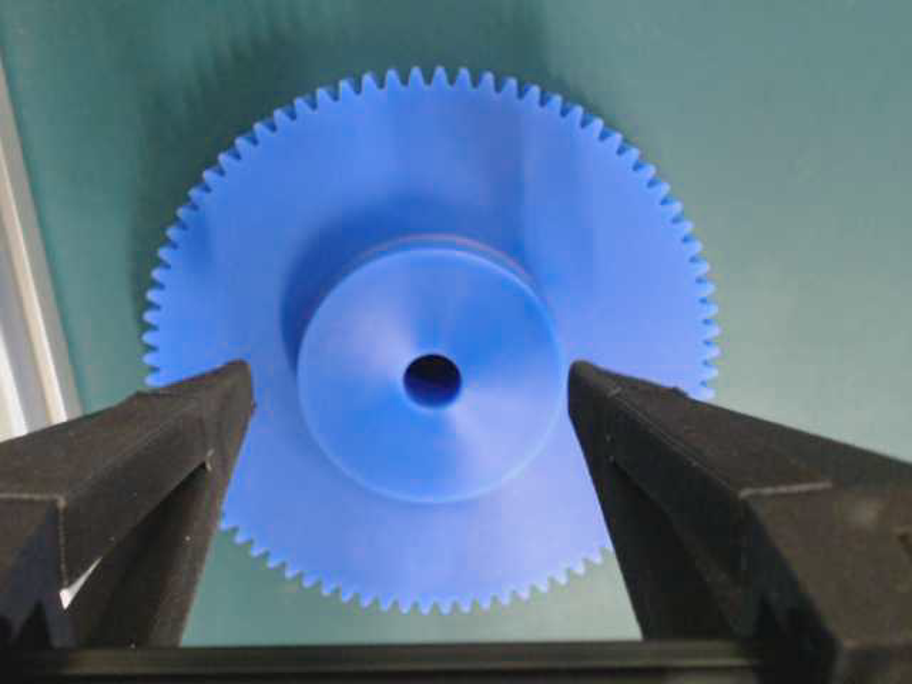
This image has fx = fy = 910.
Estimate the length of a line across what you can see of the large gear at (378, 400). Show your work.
Real size ≈ 13.0 cm
Endpoints: (270, 564), (574, 105)
Size in the image = √((574 − 270)² + (564 − 105)²) = 551 px
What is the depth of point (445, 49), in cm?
19.9
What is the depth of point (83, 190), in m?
0.21
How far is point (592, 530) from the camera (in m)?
0.22
